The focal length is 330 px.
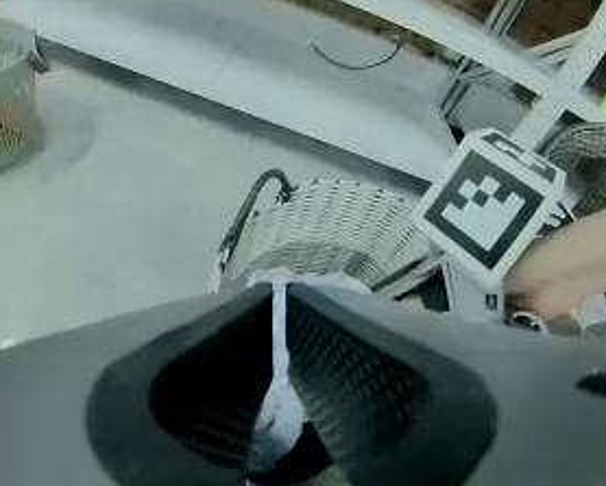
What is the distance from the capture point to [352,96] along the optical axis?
1153mm

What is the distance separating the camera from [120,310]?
65.4cm

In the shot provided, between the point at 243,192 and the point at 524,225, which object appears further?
the point at 243,192

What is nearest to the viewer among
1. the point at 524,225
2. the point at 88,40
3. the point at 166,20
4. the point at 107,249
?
the point at 524,225

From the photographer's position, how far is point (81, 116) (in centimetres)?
84.6

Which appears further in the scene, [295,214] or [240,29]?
[240,29]

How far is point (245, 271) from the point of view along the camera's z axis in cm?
51.1

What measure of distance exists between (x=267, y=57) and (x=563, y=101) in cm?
104.3

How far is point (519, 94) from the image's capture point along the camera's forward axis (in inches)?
53.66

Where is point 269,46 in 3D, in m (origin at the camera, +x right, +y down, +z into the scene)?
(-0.132, -0.789, 1.165)

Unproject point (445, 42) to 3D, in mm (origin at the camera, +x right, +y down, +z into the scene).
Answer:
(393, -497, 718)

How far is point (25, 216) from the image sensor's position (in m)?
0.644

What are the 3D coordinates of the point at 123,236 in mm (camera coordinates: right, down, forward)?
(-422, 4, 734)

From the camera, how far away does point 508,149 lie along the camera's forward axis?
184mm

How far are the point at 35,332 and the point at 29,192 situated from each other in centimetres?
35.5

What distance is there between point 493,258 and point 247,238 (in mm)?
294

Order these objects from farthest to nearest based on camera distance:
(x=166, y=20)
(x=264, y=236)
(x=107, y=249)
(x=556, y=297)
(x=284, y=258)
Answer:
(x=166, y=20)
(x=107, y=249)
(x=284, y=258)
(x=264, y=236)
(x=556, y=297)

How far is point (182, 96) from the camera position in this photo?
3.500 ft

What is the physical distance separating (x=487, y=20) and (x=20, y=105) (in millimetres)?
1710

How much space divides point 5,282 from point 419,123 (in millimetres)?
1401

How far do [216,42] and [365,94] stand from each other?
2.065 ft

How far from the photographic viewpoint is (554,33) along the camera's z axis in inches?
44.94
